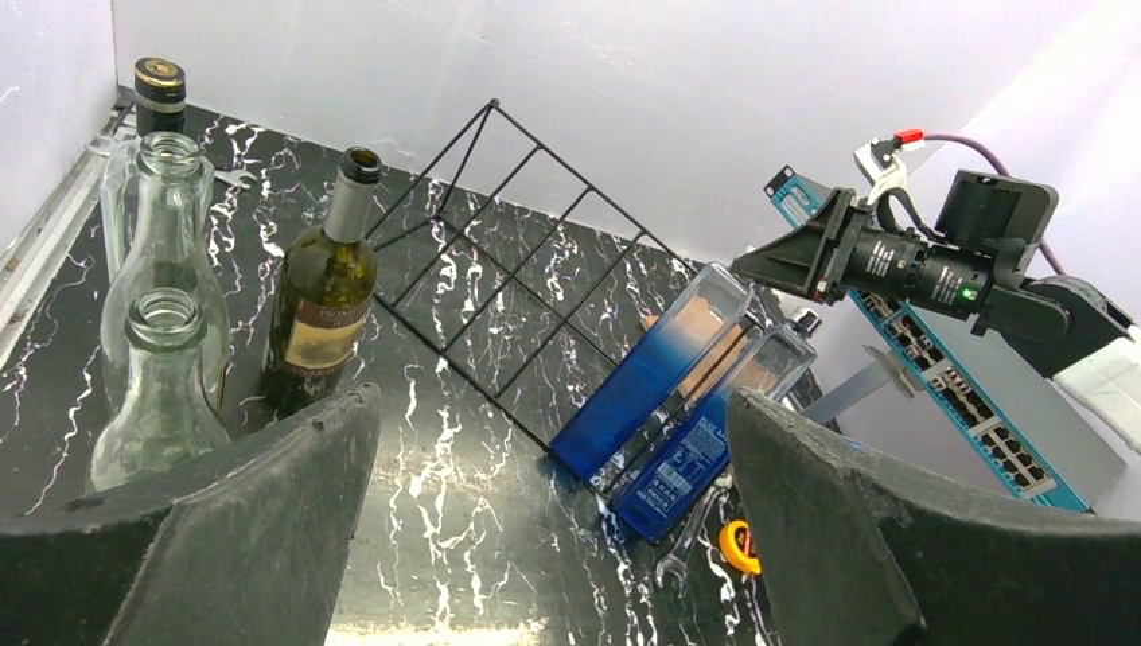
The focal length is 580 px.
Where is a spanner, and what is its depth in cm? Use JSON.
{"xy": [672, 564], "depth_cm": 66.7}
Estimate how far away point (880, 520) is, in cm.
7.8
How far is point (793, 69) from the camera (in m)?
0.865
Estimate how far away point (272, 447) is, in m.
0.099
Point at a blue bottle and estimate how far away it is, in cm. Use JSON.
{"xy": [668, 353], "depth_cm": 60.5}
